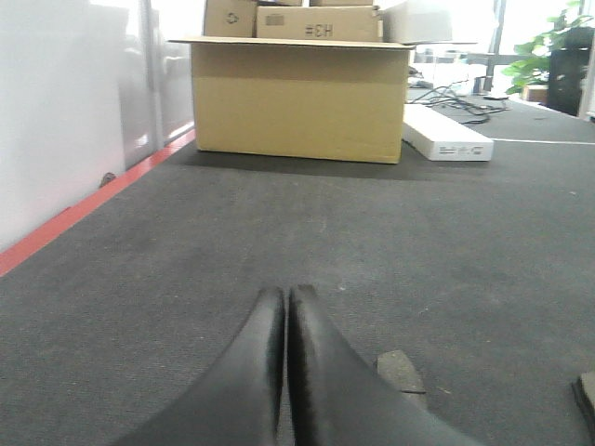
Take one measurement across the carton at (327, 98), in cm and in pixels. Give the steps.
Actual size ≈ 44.0 cm
Edge pixels: (193, 90), (403, 104)
Size in the image = sqrt((403 - 193)^2 + (104 - 90)^2) = 210 px
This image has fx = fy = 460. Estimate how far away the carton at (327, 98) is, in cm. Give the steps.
Depth = focal length * actual size / size in the image = 460 * 44.0 / 210 = 96.4 cm
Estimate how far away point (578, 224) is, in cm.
68.4
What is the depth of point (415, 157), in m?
1.051
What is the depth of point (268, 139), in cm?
99.9
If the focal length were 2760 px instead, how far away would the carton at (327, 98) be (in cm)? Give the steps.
Depth = focal length * actual size / size in the image = 2760 * 44.0 / 210 = 578.3 cm
